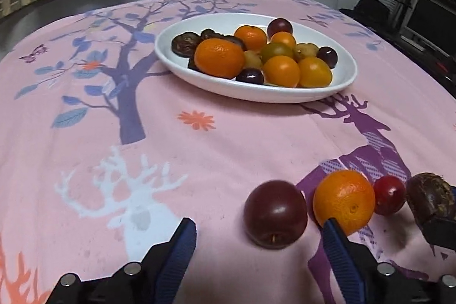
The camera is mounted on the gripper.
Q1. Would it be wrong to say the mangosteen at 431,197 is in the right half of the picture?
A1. no

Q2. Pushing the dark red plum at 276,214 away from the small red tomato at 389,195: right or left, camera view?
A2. left

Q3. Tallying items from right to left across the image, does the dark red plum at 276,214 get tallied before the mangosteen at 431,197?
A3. no

